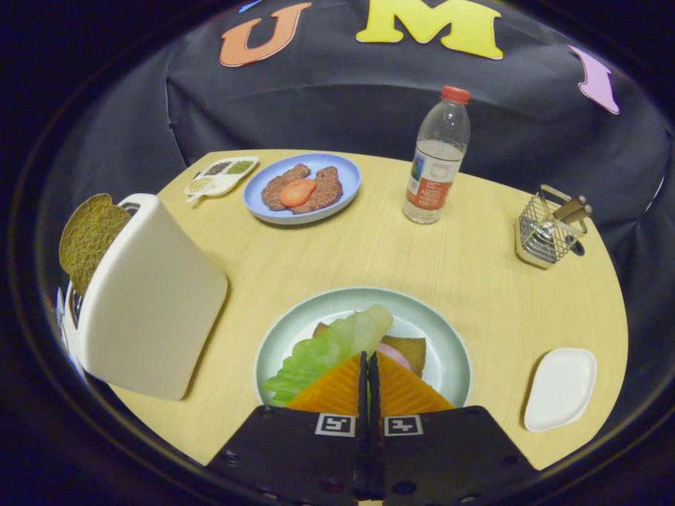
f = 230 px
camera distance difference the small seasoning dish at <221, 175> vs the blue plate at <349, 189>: 8 cm.
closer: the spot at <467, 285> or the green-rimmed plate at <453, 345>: The green-rimmed plate at <453, 345>.
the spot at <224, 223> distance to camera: 36 cm.
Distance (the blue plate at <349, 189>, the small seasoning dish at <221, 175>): 32 cm.
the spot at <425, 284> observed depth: 26 cm.
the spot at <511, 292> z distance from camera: 23 cm.
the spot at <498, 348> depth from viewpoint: 19 cm.
